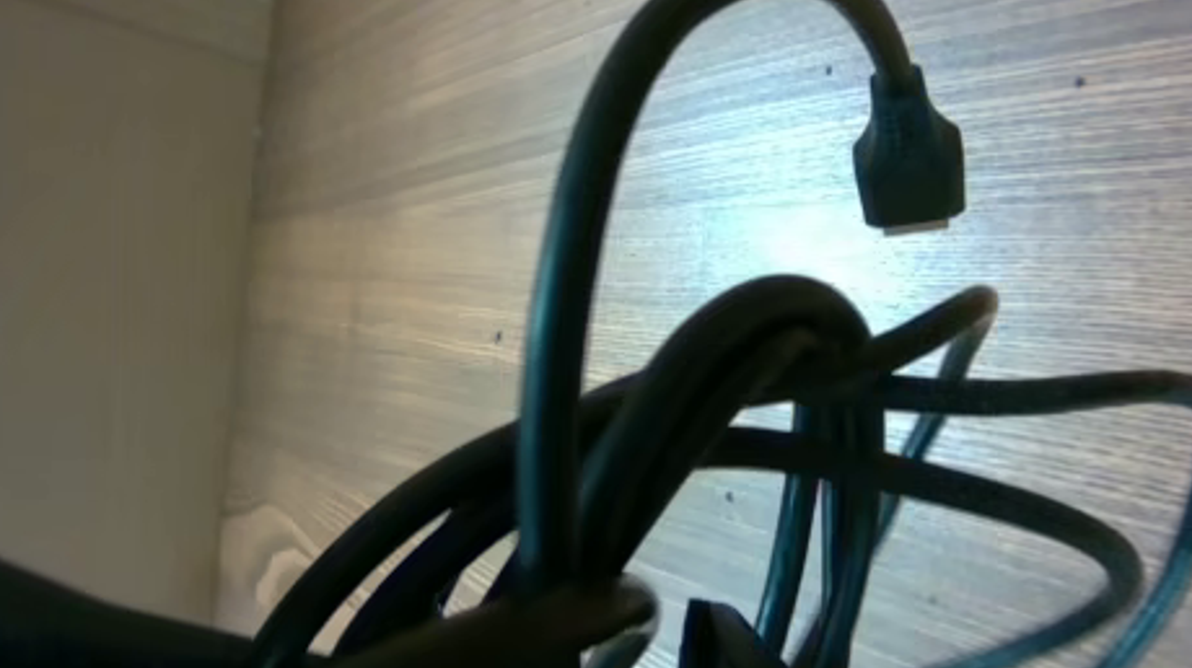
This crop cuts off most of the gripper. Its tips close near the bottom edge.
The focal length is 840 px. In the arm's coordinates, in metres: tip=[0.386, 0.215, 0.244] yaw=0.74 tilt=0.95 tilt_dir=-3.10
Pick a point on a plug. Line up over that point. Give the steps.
Plug: at (908, 151)
Going straight down, the gripper lands at: (1160, 508)
Offset right in the picture ≈ 0.000 m
Offset up in the picture ≈ 0.079 m
Picture right, in the arm's axes = (cos(yaw), sin(yaw)) = (cos(0.74), sin(0.74)) = (0.738, 0.674)
Picture up, in the arm's axes = (-sin(yaw), cos(yaw)) = (-0.674, 0.738)
Move = offset right · picture right + offset up · picture up = 0.000 · (0.738, 0.674) + 0.079 · (-0.674, 0.738) = (-0.053, 0.058) m
New position = tip + move = (0.386, 0.215) + (-0.053, 0.058) = (0.333, 0.273) m
Length of the move = √((-0.053)² + 0.058²) = 0.079 m
Lined up to begin with (within 0.02 m)? 0.079 ≥ 0.02, so no
